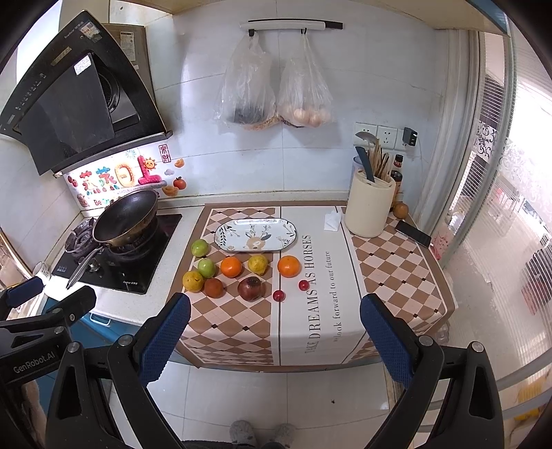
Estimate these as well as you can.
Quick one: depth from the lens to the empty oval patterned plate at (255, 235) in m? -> 0.738
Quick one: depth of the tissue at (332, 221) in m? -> 0.757
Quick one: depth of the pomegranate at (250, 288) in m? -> 0.524
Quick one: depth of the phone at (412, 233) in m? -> 0.702
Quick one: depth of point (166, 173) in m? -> 0.804
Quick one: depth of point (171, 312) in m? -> 0.089
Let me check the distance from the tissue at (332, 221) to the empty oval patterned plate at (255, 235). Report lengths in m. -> 0.281
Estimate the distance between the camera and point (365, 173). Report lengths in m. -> 0.643
